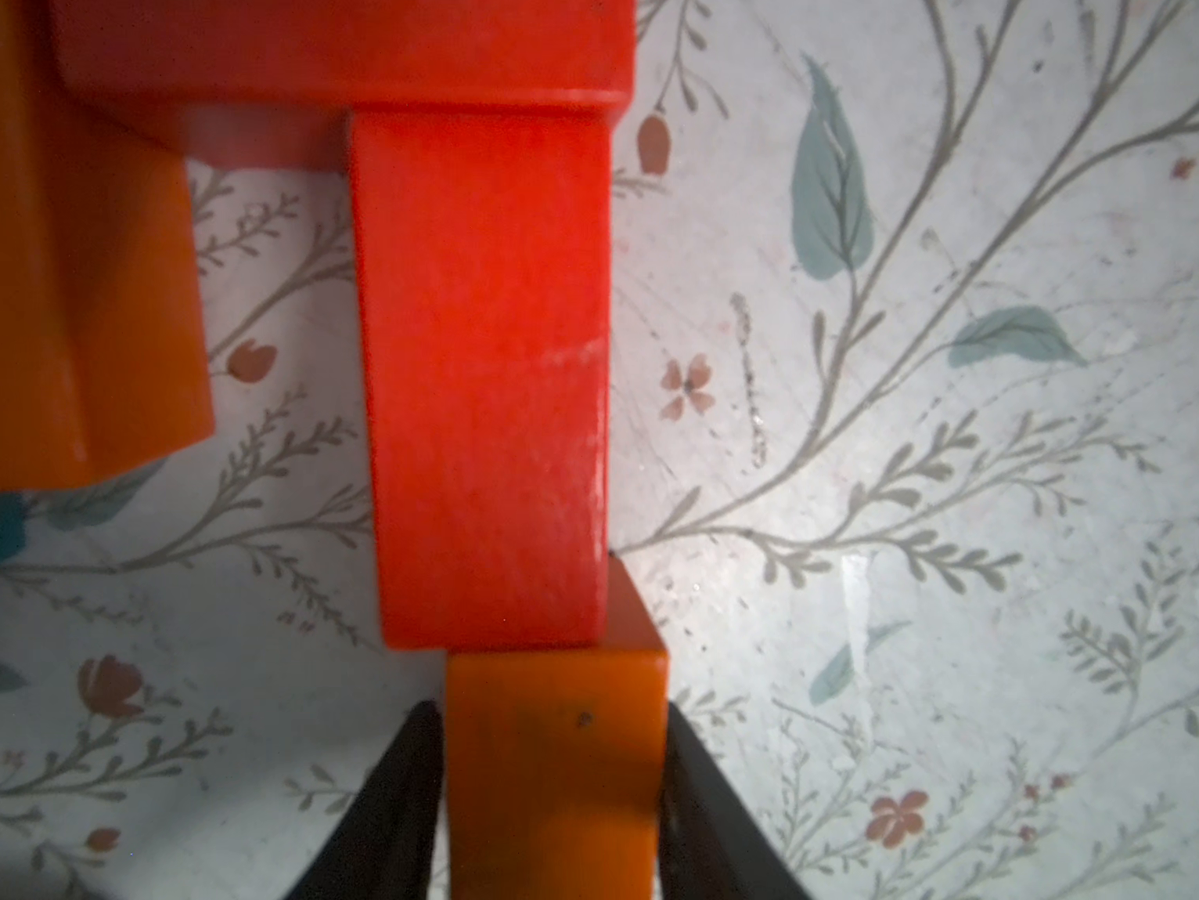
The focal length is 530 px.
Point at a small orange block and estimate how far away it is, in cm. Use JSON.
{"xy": [555, 775], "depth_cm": 7.0}
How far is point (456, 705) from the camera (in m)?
0.067
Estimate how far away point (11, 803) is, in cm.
9.7
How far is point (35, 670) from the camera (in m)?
0.092
